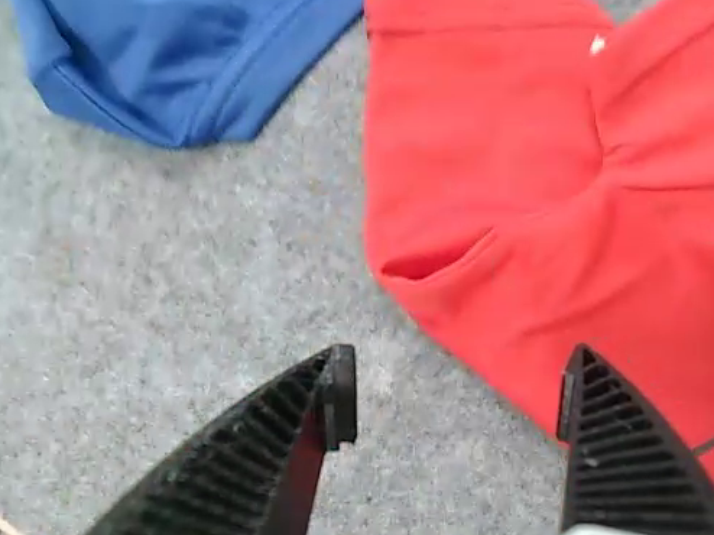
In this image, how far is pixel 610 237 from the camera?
220 millimetres

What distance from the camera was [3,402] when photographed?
0.258 metres

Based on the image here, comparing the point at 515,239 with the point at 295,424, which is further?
the point at 515,239

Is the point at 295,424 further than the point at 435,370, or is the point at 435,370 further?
the point at 435,370

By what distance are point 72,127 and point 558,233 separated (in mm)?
182

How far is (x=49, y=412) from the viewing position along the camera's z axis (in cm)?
25.6

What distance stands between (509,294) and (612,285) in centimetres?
3.4

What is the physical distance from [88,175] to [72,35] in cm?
5.2

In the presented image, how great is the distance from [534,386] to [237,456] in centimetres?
15.0

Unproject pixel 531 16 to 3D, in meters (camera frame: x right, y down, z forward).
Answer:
(0.061, -0.088, 0.225)

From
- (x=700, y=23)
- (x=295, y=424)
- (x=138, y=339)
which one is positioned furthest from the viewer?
(x=138, y=339)

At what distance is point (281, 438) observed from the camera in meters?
0.104

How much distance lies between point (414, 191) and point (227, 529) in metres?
0.164

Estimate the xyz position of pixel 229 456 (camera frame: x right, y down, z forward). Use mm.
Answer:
(-18, 27, 96)

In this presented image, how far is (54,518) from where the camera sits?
0.258m

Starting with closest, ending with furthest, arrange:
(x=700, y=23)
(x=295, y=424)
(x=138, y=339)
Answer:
(x=295, y=424) < (x=700, y=23) < (x=138, y=339)

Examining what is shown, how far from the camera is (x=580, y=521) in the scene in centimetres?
8.2

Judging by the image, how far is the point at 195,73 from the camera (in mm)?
231

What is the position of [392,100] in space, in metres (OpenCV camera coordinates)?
(0.013, -0.060, 0.233)

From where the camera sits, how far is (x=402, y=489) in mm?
239

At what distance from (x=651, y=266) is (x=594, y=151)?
44 mm

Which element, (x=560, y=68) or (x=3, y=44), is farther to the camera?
(x=3, y=44)

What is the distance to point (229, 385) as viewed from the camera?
247 mm
